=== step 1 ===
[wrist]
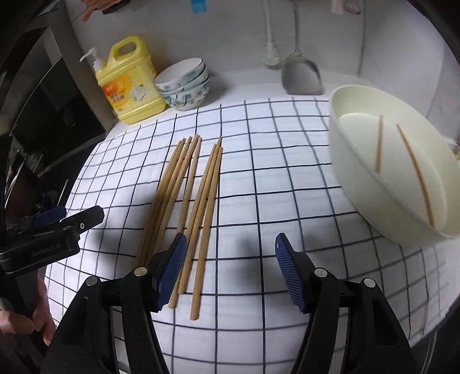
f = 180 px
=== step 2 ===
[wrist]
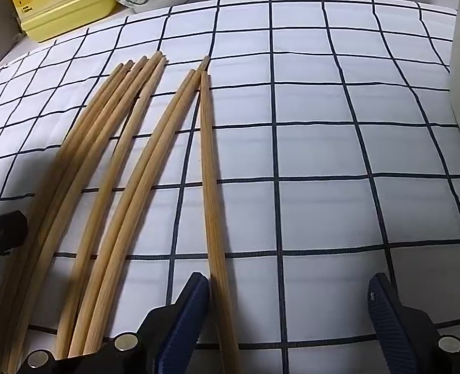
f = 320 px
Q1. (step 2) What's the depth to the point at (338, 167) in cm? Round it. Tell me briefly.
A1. Approximately 15 cm.

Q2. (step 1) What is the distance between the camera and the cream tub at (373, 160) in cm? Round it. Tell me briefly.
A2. 19 cm, roughly.

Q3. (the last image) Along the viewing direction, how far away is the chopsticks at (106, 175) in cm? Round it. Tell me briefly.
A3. 17 cm, roughly.

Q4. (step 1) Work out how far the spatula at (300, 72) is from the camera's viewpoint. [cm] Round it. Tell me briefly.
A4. Roughly 28 cm from the viewpoint.

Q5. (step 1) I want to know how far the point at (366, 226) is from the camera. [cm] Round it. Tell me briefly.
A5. Approximately 17 cm.

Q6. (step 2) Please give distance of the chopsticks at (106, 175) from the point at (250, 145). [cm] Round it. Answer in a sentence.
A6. The distance is about 8 cm.

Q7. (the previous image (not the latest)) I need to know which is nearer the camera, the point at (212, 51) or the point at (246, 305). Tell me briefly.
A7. The point at (246, 305), I think.

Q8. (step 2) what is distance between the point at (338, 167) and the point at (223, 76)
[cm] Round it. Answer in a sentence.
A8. That's roughly 11 cm.

